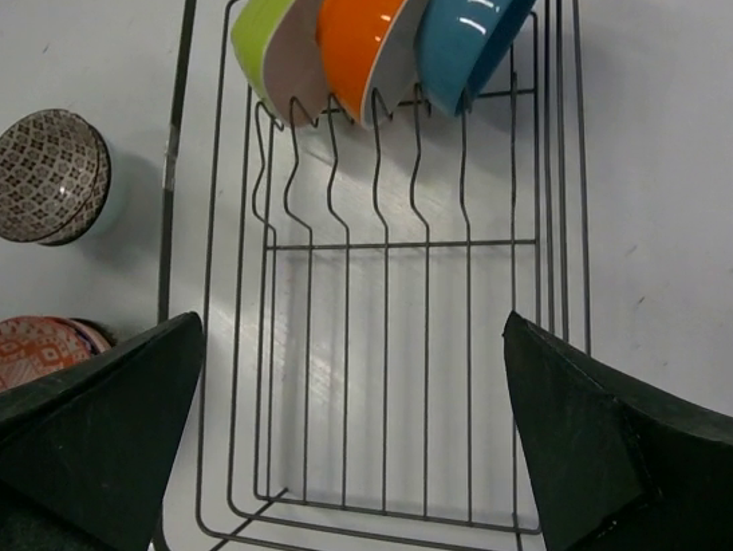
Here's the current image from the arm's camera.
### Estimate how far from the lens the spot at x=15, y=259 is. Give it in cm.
Its depth is about 52.7 cm.

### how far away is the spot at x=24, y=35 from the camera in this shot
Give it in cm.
55.5 cm.

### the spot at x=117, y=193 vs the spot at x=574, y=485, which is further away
The farther one is the spot at x=117, y=193.

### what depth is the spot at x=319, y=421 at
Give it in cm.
Maybe 41.5 cm.

